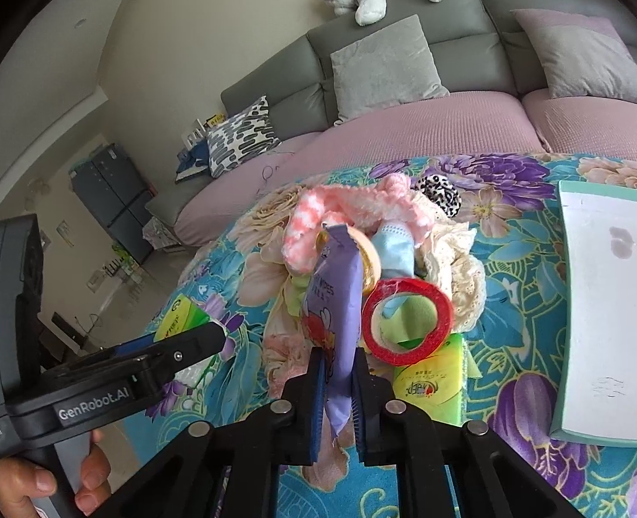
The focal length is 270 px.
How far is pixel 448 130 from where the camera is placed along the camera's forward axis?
17.45 inches

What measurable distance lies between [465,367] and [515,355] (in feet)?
0.135

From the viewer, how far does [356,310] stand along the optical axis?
101mm

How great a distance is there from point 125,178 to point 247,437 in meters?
4.278

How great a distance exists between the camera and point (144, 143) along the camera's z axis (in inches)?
101.51

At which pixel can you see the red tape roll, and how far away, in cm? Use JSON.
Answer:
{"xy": [408, 320], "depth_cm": 18.1}

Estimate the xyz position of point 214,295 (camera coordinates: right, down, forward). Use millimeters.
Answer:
(-167, 55, 401)

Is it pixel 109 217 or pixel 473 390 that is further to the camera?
pixel 109 217

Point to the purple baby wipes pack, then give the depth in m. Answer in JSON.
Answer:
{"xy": [333, 307], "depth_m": 0.106}

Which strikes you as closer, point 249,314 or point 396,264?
point 396,264

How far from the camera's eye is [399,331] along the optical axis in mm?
180

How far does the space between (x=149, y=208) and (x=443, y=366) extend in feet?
5.685

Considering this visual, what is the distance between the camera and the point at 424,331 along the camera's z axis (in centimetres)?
17.2

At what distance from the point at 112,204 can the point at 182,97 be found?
2.143 meters

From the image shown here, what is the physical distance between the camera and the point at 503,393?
0.411 ft

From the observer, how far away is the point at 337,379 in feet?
0.346

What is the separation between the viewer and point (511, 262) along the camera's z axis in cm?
18.8

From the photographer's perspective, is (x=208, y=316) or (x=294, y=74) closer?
(x=208, y=316)

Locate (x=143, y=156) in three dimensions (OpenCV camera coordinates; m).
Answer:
(-2.299, -1.404, 2.797)
